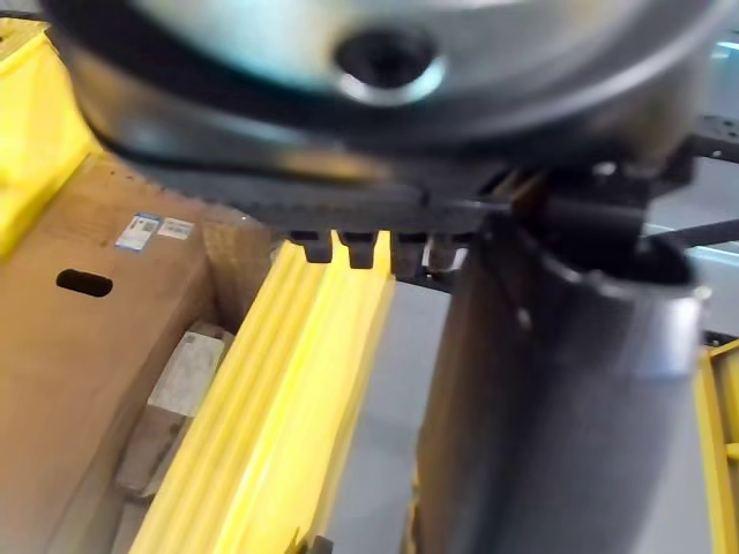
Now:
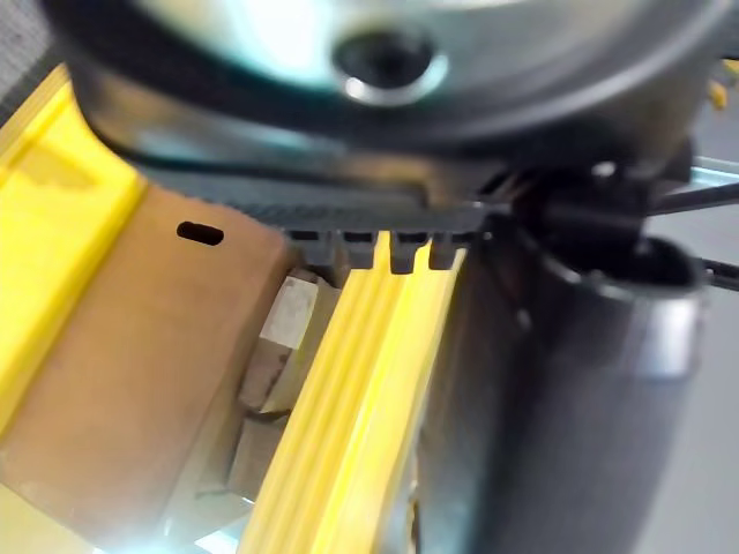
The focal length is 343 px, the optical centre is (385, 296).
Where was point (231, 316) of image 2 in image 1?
[113, 380]
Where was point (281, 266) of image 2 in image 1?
[179, 319]
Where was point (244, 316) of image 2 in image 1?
[129, 379]
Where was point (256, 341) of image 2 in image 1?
[143, 408]
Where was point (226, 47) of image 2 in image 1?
moved
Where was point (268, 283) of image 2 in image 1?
[162, 340]
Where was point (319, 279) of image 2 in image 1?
[225, 334]
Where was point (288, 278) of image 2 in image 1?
[187, 334]
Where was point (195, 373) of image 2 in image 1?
[64, 450]
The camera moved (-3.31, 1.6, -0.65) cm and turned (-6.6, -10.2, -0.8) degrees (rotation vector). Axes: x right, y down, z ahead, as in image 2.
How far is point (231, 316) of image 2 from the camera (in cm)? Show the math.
Match in image 1: (113, 380)
Lens distortion: small
With the camera's turn undone = (113, 380) rotated by (6.6, 10.2, 0.8) degrees = (204, 329)
Parallax in x = 204 - 231 = -27 px
Pixels from centre = 204 - 385 = -181 px
Depth = (focal length * move right - pixels from centre * move ahead) / parallax = (343 * (-3.31) - (-181) * (-0.65)) / (-27) = (-1135.33 - 117.65) / (-27) = -1252.98 / (-27) = 46.4 cm
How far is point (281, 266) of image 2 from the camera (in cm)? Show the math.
Match in image 1: (179, 319)
Lens distortion: small
With the camera's turn undone = (179, 319) rotated by (6.6, 10.2, 0.8) degrees = (255, 277)
Parallax in x = 255 - 281 = -26 px
Pixels from centre = 255 - 385 = -130 px
Depth = (focal length * move right - pixels from centre * move ahead) / parallax = (343 * (-3.31) - (-130) * (-0.65)) / (-26) = (-1135.33 - 84.5) / (-26) = -1219.83 / (-26) = 46.9 cm
